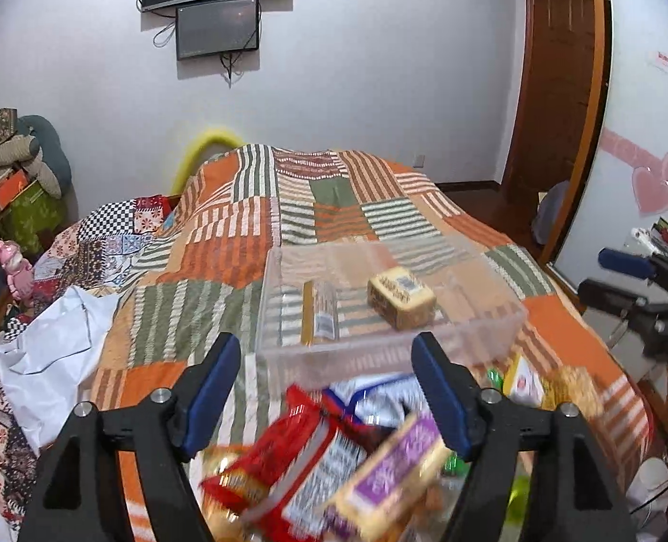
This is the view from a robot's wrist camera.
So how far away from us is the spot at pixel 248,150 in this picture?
0.732 meters
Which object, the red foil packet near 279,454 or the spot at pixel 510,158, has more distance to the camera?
the spot at pixel 510,158
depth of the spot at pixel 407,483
0.141 meters
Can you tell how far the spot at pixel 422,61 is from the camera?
1.361 meters
